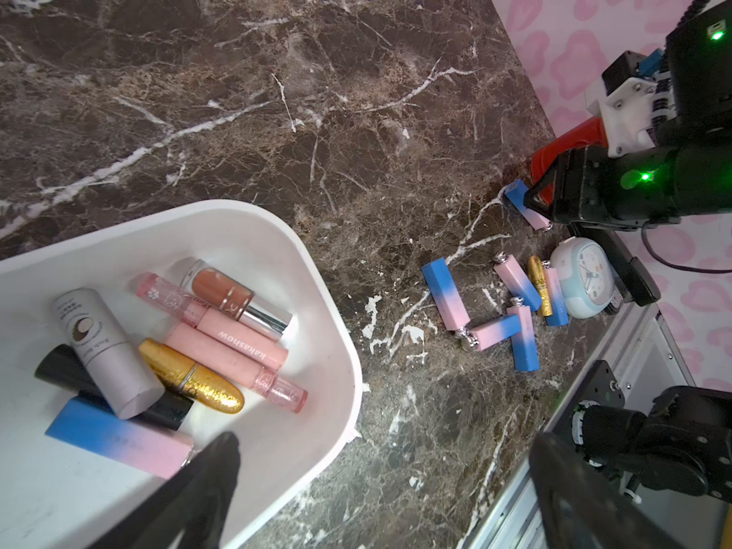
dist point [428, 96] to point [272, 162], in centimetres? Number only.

21.9

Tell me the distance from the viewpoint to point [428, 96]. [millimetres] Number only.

375

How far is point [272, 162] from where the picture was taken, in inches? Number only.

10.9

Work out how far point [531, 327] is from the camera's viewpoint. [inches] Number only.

13.7

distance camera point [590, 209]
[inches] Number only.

10.9

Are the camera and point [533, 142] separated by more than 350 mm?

yes

